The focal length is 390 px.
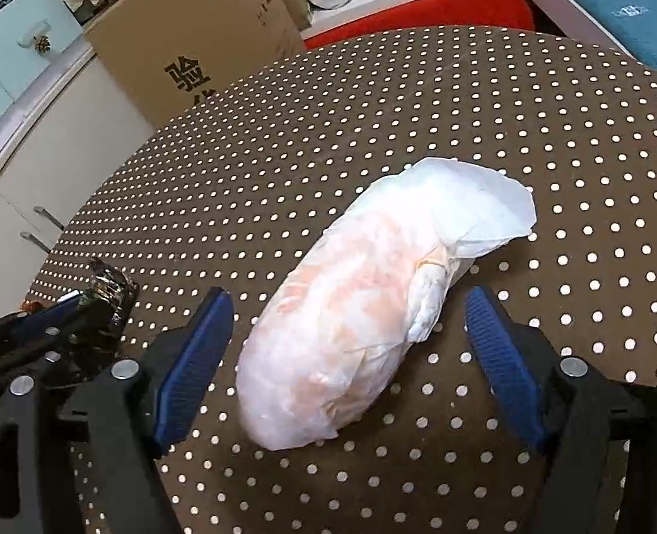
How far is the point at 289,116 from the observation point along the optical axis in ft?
0.85

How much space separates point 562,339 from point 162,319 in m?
0.19

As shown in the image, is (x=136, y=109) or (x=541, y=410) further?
(x=136, y=109)

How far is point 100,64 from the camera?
87.7 cm

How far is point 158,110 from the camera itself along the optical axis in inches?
39.73

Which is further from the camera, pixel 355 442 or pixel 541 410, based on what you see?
pixel 355 442

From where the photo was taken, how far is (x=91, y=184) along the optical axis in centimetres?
85.6

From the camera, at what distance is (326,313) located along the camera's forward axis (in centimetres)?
10.5

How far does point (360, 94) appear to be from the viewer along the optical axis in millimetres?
239

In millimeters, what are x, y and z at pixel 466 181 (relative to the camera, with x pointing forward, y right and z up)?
(123, 46, 27)

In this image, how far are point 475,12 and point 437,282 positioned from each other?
50.08 inches

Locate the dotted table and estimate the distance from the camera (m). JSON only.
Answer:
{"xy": [632, 274], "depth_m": 0.113}

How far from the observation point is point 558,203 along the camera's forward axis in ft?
0.47

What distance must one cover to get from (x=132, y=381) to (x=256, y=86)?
30.1 cm

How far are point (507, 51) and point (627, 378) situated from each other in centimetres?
20.6

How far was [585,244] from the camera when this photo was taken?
12.8 cm

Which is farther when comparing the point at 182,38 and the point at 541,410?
the point at 182,38

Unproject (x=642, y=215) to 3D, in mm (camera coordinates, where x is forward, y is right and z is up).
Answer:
(120, 126, 14)
